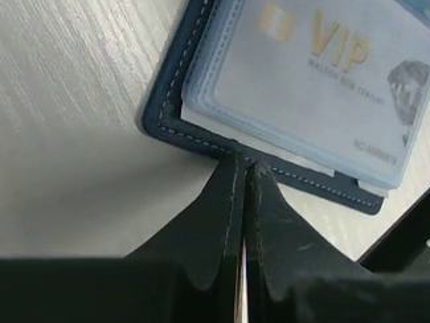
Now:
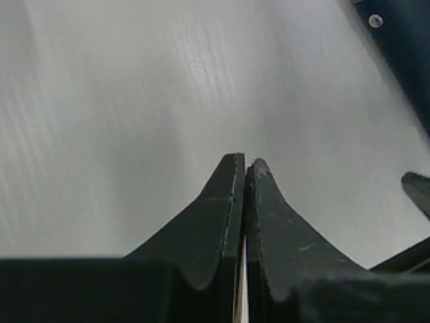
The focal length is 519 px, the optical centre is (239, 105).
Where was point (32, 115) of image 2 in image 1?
out of view
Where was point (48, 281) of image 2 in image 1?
on the gripper
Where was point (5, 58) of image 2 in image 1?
out of view
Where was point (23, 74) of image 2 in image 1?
out of view
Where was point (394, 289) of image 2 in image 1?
on the gripper
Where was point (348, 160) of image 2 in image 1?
hidden
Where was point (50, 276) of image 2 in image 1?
on the gripper
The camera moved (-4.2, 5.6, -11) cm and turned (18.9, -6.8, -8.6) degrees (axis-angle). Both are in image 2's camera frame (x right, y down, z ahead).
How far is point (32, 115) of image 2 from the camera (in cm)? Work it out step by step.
Match in image 1: out of view, so can't triangulate
Depth ≈ 18.6 cm
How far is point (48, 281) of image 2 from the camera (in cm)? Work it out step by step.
Match in image 1: it moves with the camera, so can't triangulate
Depth ≈ 3.3 cm
